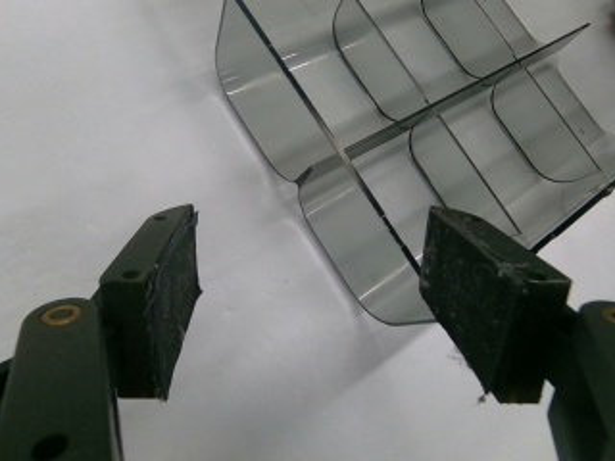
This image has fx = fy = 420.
Quick one: pixel (494, 41) nearer the lens than pixel (462, 415)?
Nope

If I'm looking through this camera, how far away is pixel (565, 237)?
About 208 mm

What's the camera depth reading for pixel (287, 323)?
About 147 mm

Say the depth of pixel (147, 285).
About 68 mm

